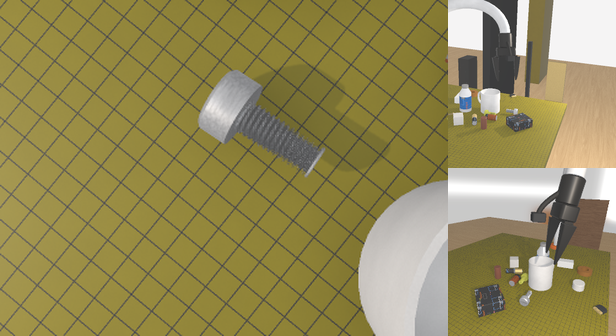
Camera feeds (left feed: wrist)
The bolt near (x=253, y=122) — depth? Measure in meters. 0.233 meters
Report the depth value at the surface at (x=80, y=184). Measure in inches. 10.3 inches
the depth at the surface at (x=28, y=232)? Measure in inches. 10.4 inches
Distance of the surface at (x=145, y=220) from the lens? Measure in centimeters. 25.8 centimeters
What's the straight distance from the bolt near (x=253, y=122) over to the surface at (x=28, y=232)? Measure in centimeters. 11.9 centimeters
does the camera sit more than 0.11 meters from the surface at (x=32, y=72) yes
